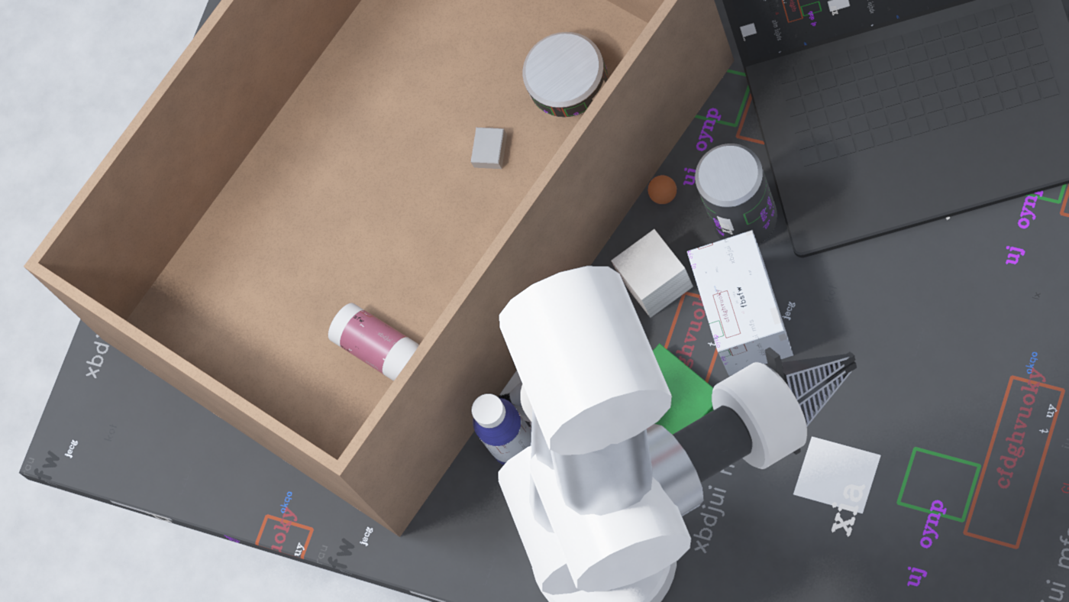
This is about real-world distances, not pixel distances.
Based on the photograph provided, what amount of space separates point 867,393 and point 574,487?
0.50 metres

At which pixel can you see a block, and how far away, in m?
(489,147), 2.824 m

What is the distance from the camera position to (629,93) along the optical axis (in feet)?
8.64

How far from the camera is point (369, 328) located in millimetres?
2754

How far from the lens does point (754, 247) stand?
2.66 m

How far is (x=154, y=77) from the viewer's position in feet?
12.91

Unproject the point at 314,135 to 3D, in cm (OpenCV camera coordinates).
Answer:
(-23.2, -17.5, 289.1)

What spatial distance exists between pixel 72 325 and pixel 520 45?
1.18m

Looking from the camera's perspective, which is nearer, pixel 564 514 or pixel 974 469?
pixel 564 514

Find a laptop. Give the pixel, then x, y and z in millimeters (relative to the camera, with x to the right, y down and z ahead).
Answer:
(904,108), at (373, -193, 2751)

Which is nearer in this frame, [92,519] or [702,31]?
[702,31]

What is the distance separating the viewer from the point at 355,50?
2.92 metres

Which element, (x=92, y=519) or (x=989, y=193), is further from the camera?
(x=92, y=519)

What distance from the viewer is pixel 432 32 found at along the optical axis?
290.3cm

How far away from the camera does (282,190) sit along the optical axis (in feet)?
9.44

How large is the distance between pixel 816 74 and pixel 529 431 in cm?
47.1

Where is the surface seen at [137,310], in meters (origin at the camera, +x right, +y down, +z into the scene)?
(-0.417, 0.010, 2.864)

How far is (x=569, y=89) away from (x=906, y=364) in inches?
17.77

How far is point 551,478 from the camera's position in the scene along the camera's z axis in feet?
7.61
